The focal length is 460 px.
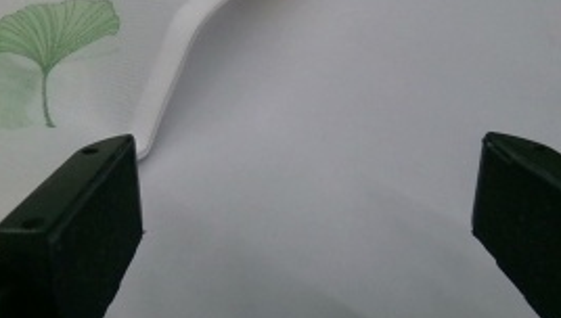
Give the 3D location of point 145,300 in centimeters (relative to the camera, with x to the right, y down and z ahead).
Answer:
(-3.6, 3.8, 12.4)

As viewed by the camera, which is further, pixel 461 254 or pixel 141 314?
pixel 461 254

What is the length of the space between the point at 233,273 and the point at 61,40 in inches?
4.27

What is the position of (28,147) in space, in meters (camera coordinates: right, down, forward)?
(-0.082, -0.004, 0.145)

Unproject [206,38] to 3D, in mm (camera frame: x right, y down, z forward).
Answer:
(-32, -52, 194)

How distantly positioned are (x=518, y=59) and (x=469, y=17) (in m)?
0.035

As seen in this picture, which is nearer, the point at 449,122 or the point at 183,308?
the point at 183,308

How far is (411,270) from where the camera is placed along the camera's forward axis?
0.461 ft

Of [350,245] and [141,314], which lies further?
[350,245]

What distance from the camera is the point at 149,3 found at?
0.551 ft

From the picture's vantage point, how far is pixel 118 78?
15.8 cm

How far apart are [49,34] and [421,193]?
5.85 inches

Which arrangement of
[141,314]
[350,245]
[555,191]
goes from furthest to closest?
[350,245], [141,314], [555,191]

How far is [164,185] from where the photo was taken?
146mm

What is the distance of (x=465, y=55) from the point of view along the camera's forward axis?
0.213m

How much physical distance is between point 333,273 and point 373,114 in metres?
0.070

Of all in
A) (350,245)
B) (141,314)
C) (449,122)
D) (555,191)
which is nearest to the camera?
(555,191)

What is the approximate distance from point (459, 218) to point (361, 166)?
37mm

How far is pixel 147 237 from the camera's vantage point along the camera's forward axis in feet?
0.443

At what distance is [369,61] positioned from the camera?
0.200 meters

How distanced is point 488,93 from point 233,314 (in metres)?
0.145

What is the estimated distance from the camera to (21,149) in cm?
14.4

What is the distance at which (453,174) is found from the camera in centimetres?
16.6
